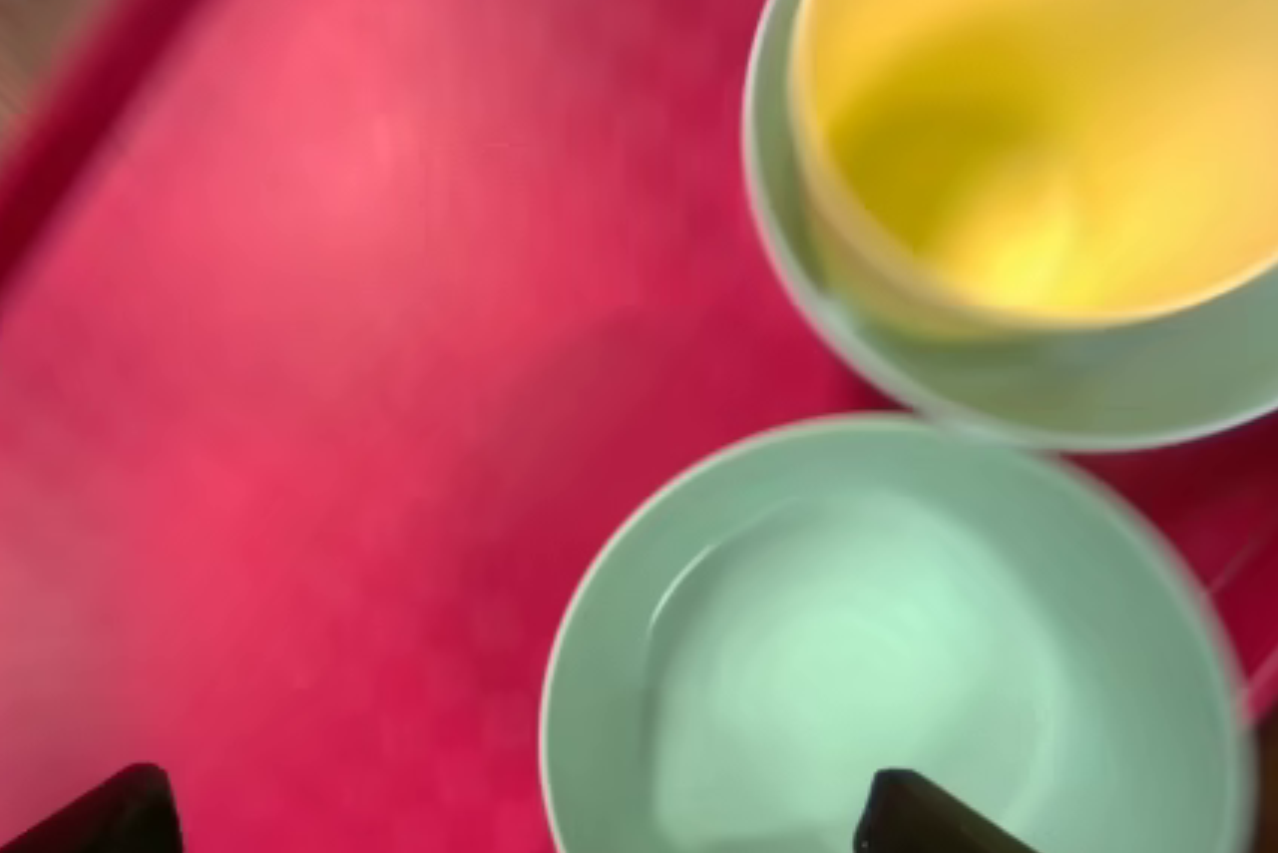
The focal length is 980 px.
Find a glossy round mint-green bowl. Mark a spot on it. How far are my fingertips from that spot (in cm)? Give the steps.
Where the fingertips would meet: at (519, 813), depth: about 9.5 cm
Glossy round mint-green bowl: at (887, 716), depth: about 21.6 cm
Ahead = object depth - fingertip depth = 21.6 - 9.5 = 12.1 cm
Right of the fingertips: about 8.2 cm
Down from the fingertips: about 2.3 cm
Straight-line distance = sqrt(ahead^2 + right^2 + down^2) = sqrt(12.1^2 + 8.2^2 + 2.3^2) = 14.8 cm
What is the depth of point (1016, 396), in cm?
17.1
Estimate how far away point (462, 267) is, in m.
0.24
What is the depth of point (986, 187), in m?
0.21
